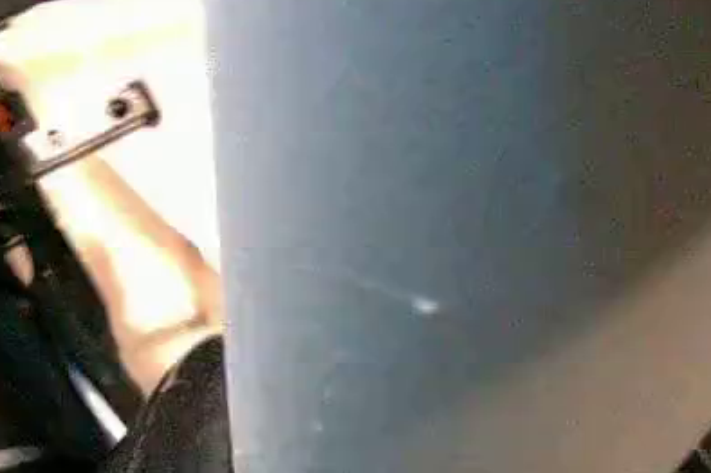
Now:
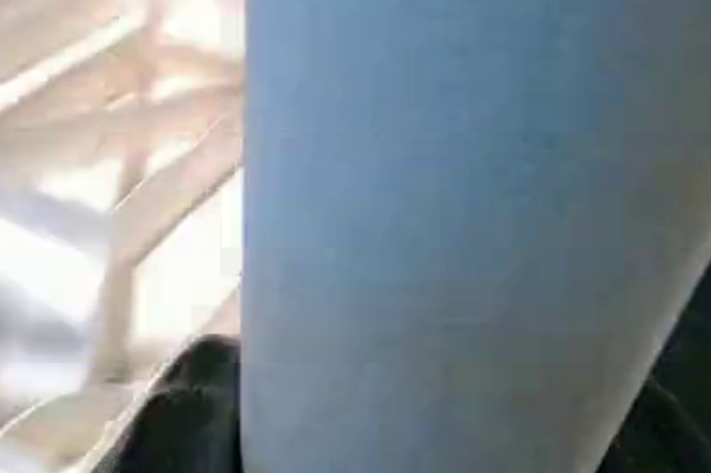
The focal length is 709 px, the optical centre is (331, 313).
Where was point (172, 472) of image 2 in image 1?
on the gripper
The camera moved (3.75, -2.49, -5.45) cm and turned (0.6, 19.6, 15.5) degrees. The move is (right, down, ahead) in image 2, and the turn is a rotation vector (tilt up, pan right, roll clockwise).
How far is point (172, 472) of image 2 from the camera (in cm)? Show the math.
In image 1: it moves with the camera, so can't triangulate
Estimated depth ≈ 6.5 cm
